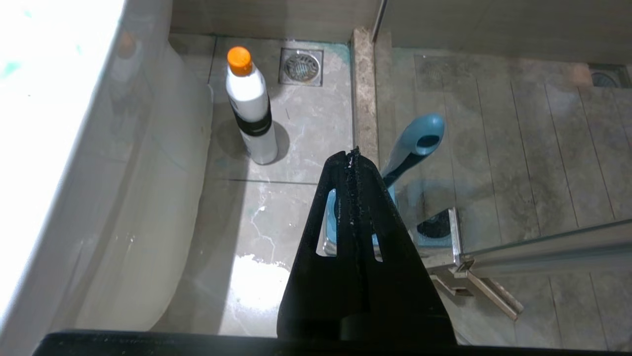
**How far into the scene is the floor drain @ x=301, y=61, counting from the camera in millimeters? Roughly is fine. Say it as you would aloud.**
Seven hundred fifty-seven millimetres

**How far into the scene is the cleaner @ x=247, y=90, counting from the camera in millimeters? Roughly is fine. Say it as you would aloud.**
Four hundred forty-nine millimetres

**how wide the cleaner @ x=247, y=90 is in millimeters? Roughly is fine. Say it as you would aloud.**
Fifty-five millimetres

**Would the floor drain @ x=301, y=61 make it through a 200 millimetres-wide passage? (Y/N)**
Y

